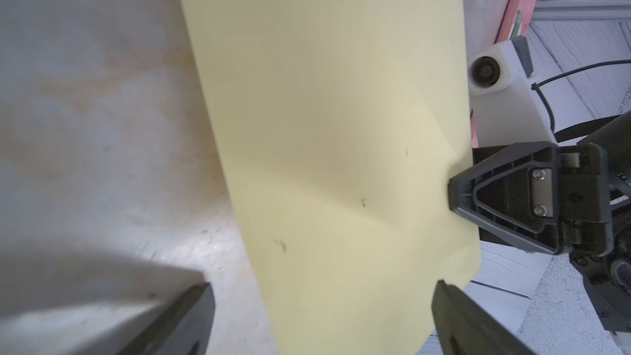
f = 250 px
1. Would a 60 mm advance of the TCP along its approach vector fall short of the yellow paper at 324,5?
No
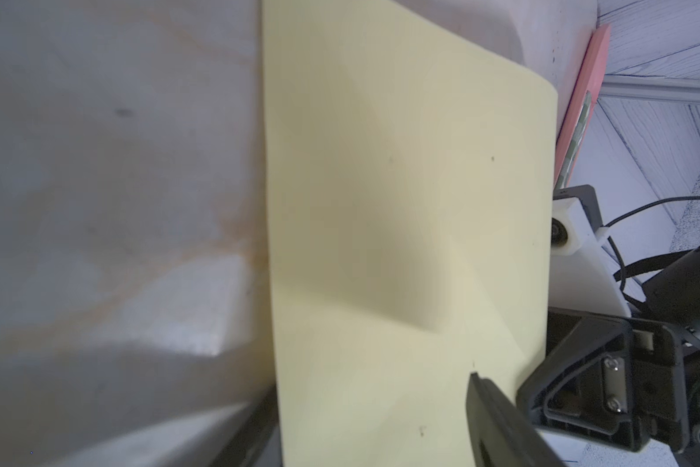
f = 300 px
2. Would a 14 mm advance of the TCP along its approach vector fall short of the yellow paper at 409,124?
Yes
